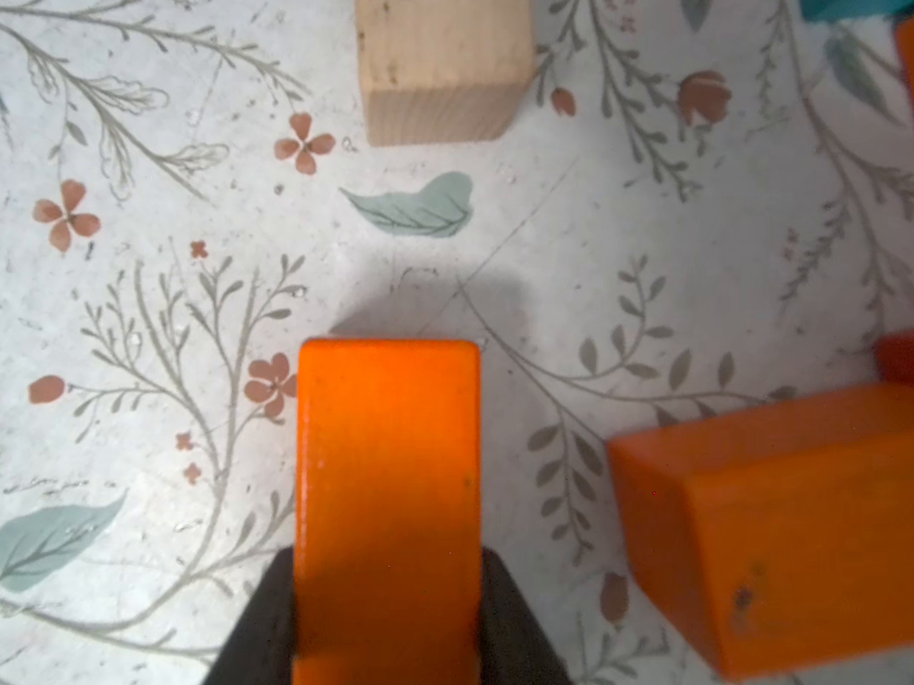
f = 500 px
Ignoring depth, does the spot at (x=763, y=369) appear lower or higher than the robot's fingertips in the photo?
Higher.
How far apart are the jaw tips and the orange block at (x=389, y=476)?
Roughly 0.029 m.
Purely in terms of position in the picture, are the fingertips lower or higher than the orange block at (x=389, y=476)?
Lower.
